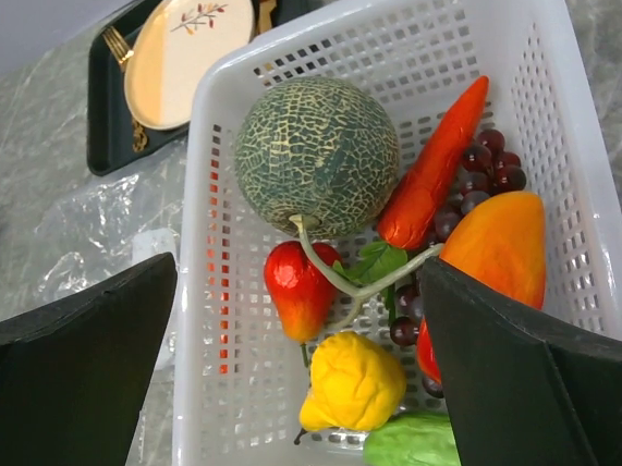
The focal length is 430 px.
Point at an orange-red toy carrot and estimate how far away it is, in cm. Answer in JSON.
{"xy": [422, 192], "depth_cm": 30.5}
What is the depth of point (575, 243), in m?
0.219
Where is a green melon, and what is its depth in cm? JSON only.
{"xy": [317, 143], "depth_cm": 26.0}
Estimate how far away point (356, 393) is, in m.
0.267
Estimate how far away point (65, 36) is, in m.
0.710
